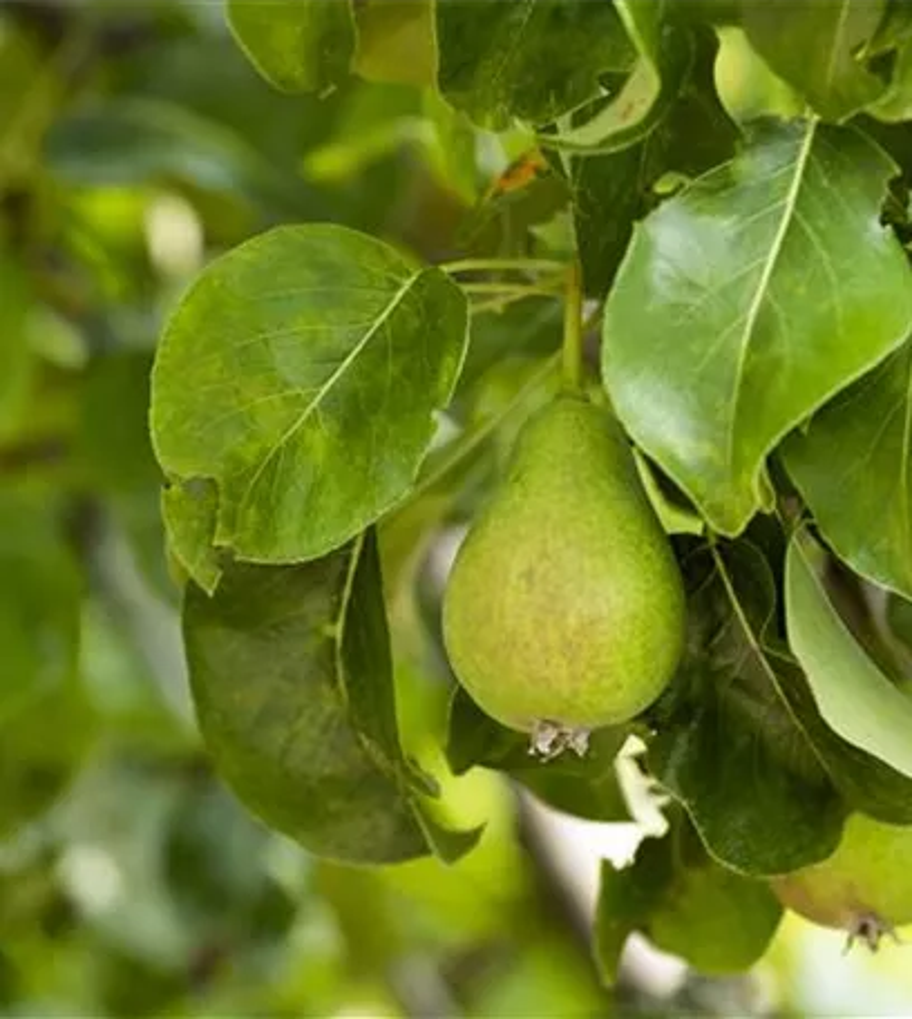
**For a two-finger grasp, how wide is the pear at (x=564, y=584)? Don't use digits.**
four centimetres

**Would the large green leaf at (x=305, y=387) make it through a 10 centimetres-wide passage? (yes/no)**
yes

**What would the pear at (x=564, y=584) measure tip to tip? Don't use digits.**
six centimetres

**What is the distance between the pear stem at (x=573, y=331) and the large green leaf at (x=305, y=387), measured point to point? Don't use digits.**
six centimetres

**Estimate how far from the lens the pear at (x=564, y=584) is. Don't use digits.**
sixty-nine centimetres

